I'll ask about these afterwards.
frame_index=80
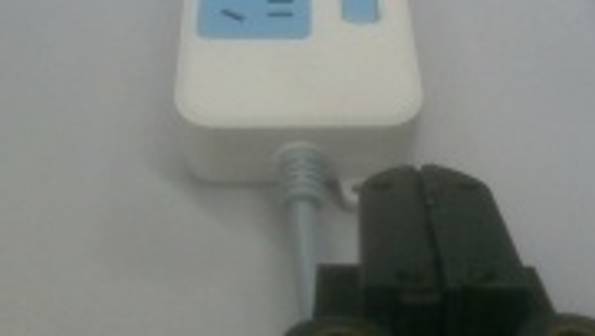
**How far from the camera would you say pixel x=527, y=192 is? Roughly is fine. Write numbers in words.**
Twenty-two centimetres.

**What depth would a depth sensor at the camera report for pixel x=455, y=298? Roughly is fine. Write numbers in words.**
Eight centimetres.

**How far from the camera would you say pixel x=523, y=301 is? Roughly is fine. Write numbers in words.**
Eight centimetres.

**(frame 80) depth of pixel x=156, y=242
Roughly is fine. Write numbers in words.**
Twenty-one centimetres.

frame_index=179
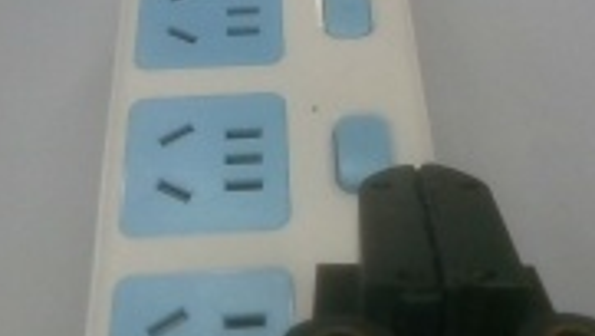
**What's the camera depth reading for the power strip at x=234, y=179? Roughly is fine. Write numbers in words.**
Fifteen centimetres.

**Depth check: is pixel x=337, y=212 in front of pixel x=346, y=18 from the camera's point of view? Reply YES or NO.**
YES.

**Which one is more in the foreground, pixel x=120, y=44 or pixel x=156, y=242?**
Pixel x=156, y=242.

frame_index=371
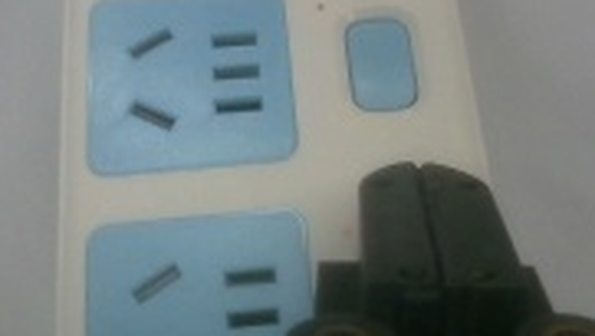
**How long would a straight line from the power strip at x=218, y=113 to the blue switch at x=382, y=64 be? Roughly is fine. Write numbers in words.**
Three centimetres.

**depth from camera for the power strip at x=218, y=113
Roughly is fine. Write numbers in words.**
Twelve centimetres.

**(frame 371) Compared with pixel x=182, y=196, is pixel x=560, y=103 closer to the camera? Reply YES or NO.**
NO.

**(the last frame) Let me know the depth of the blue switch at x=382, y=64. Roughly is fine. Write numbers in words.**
Twelve centimetres.

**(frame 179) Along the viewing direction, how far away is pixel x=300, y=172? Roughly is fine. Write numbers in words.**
Fifteen centimetres.

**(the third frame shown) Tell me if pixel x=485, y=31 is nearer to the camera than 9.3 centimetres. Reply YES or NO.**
NO.

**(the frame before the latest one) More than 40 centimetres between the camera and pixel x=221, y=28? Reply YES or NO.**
NO.

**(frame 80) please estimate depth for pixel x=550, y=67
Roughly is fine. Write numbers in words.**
Twenty-five centimetres.

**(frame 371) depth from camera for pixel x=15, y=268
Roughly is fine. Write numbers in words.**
Fourteen centimetres.

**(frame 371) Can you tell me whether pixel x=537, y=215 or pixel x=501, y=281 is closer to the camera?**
Pixel x=501, y=281.

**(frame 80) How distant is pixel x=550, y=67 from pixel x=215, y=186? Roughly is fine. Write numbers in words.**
Thirteen centimetres.

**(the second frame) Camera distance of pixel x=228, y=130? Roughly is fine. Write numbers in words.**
Sixteen centimetres.

